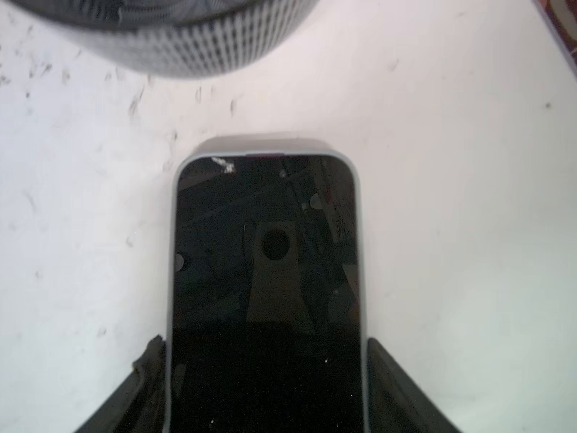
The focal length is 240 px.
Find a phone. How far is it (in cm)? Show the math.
Position in the image: (266, 366)
Edge pixels: (171, 291), (362, 290)
Size in pixels = sqrt((362 - 171)**2 + (291 - 290)**2) = 191 px
Actual size ~ 7.0 cm
Depth = focal length * actual size / size in pixels = 240 * 7.0 / 191 = 8.8 cm
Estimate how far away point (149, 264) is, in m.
0.103
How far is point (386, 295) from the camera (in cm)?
10.0
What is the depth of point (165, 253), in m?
0.103
